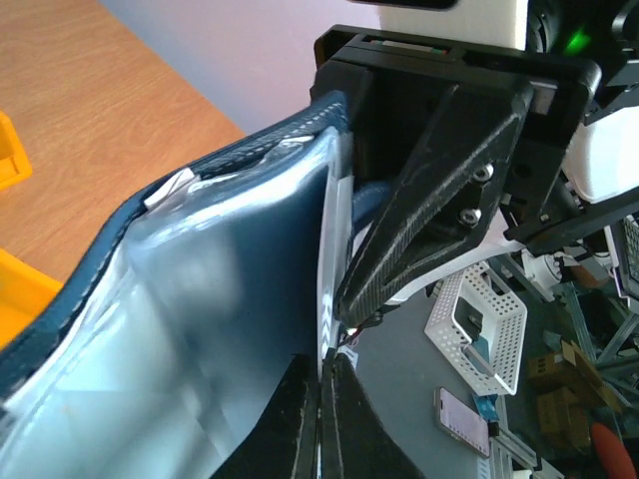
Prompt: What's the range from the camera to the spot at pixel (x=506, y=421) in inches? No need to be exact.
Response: The camera is 34 in from the spot at pixel (x=506, y=421).

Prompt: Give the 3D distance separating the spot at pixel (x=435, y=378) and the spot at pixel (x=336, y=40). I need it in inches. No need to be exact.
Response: Looks like 30 in.

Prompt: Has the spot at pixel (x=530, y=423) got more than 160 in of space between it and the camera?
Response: nope

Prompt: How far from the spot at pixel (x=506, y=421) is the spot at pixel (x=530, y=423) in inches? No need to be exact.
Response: Just about 92 in.

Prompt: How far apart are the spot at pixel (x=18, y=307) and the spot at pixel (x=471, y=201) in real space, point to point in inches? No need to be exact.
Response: About 17 in apart.

